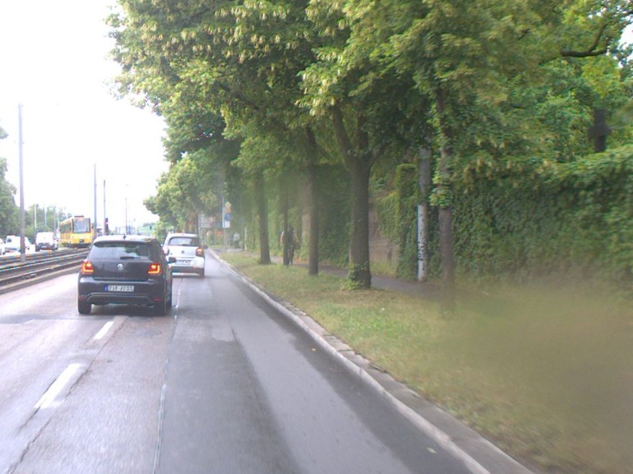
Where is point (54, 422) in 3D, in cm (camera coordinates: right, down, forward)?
(-207, 140, 839)

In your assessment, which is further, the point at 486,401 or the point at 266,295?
the point at 266,295

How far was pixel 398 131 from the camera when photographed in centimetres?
2287

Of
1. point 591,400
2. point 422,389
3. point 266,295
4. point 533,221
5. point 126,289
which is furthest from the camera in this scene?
point 266,295

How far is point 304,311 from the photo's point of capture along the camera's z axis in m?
19.4

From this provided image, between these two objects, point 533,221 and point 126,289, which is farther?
point 533,221

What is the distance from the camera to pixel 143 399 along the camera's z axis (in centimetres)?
958

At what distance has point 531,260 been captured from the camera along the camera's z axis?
22.8 meters

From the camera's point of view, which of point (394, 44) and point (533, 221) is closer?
point (394, 44)

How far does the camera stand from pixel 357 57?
1855 cm

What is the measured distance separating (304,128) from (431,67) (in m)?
13.4

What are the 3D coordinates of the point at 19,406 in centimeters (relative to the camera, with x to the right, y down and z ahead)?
(-256, 140, 909)

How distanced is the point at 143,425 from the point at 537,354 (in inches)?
183

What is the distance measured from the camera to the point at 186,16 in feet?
70.9

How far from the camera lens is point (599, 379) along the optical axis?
32.8ft

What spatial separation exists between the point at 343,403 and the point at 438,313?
299 inches

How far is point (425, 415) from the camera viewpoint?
891cm

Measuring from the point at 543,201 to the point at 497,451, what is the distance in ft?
48.9

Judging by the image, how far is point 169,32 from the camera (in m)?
20.4

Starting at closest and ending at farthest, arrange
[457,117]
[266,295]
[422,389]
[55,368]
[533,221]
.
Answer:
1. [422,389]
2. [55,368]
3. [457,117]
4. [533,221]
5. [266,295]

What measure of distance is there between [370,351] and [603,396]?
4.16 meters

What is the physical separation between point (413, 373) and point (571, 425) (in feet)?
10.6

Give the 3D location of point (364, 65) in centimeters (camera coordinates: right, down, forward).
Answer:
(83, -289, 1919)
